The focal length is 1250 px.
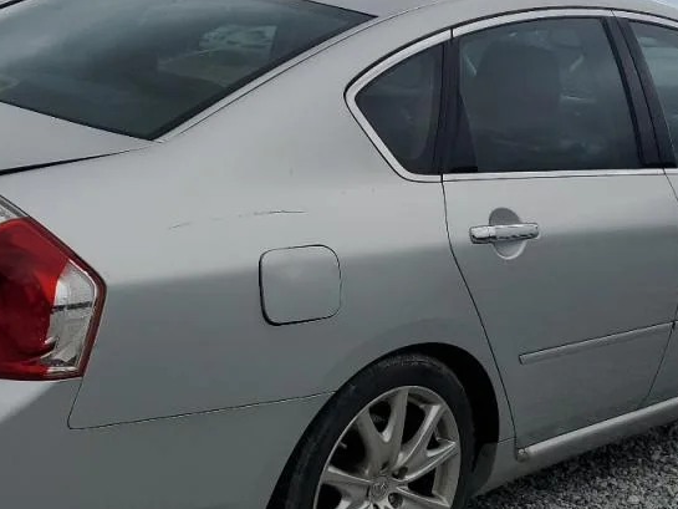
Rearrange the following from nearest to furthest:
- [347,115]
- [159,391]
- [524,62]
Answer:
[159,391]
[347,115]
[524,62]

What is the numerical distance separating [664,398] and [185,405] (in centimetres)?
199

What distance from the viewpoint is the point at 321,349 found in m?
2.69

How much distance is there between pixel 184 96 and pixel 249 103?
0.16 meters

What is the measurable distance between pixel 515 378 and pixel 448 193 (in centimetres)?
56

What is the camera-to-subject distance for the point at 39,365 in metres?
2.31

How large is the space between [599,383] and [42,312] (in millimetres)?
1860

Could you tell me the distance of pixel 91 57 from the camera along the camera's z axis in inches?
123

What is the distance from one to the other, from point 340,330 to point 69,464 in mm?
671

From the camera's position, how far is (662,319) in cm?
376

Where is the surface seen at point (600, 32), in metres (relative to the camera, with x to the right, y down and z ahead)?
(0.78, -0.66, 3.79)

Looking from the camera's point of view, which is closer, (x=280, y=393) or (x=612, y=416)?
(x=280, y=393)

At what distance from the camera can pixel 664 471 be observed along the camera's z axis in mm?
4270

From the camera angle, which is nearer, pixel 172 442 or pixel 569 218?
pixel 172 442

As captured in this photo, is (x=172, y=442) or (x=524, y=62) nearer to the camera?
(x=172, y=442)

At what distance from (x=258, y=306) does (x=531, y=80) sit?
4.26 feet

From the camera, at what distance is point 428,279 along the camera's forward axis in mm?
2924

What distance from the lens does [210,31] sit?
3201mm

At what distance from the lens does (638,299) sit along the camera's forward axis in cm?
363

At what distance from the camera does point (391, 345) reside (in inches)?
112

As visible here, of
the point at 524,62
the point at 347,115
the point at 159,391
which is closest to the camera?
the point at 159,391

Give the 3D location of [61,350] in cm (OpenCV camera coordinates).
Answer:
(-52, 18, 232)

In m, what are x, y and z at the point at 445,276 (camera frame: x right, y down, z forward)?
(0.25, 0.05, 2.97)
